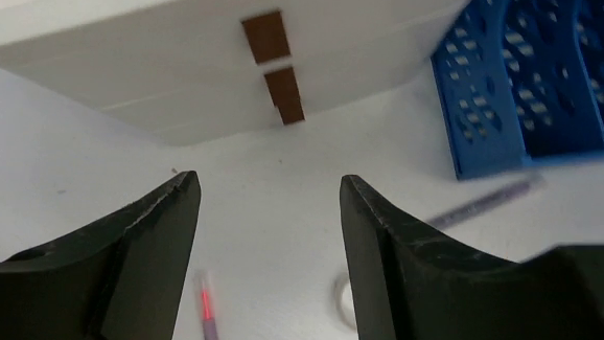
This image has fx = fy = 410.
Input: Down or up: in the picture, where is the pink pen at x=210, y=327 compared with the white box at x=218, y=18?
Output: down
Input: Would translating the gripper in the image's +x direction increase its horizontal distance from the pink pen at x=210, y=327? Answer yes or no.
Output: Yes.
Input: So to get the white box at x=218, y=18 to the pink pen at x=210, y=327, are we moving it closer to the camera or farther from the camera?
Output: farther
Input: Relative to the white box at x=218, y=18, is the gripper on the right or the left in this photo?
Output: right
